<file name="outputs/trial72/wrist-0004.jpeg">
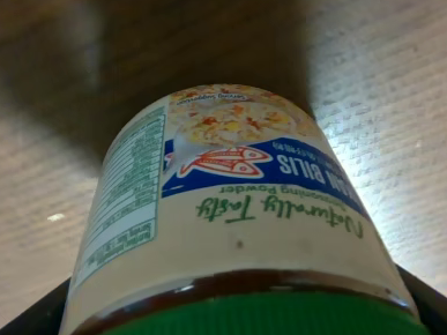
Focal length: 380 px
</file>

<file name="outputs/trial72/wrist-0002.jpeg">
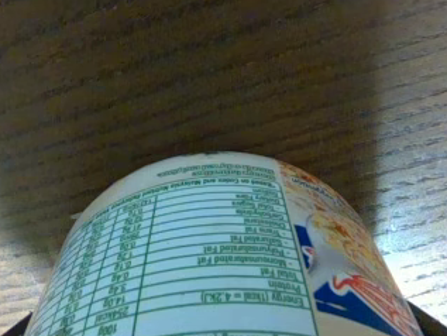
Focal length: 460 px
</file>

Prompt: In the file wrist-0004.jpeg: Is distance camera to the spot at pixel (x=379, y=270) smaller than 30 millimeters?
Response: No.

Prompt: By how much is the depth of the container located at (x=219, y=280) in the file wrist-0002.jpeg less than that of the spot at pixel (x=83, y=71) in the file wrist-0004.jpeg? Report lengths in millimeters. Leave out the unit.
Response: 33

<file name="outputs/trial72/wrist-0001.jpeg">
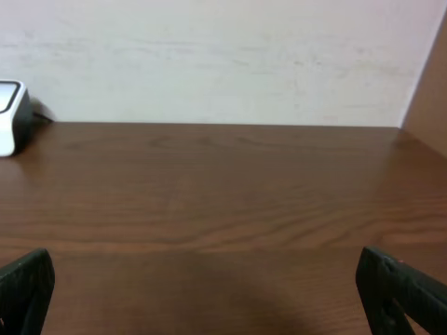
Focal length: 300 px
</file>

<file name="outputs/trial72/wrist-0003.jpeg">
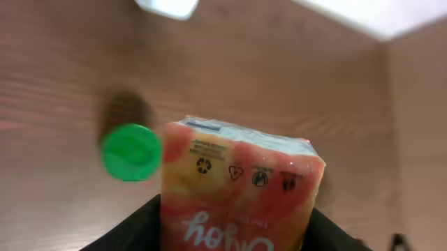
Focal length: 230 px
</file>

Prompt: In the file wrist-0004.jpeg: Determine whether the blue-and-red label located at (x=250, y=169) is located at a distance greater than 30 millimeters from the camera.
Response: Yes.

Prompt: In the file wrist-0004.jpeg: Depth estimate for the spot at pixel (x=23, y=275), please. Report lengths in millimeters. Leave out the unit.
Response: 137

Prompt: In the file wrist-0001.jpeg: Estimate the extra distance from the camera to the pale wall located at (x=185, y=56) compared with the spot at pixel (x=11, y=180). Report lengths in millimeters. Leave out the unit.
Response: 150

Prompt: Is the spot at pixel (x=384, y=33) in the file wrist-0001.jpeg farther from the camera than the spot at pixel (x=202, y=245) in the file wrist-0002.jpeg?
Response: Yes.

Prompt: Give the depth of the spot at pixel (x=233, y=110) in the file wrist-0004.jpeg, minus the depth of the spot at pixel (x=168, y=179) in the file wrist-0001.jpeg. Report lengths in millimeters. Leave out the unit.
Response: -334

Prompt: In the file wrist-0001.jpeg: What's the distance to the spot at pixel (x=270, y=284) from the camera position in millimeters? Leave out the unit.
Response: 288

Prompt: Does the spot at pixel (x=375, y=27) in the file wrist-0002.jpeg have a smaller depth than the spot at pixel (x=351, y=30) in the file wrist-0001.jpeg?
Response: Yes.

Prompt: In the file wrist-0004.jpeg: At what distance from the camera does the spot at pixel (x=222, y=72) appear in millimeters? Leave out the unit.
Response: 96

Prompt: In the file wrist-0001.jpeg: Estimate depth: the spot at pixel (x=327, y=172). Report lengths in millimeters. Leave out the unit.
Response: 480

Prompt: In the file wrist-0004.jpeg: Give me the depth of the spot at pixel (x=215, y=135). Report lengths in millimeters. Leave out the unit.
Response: 79

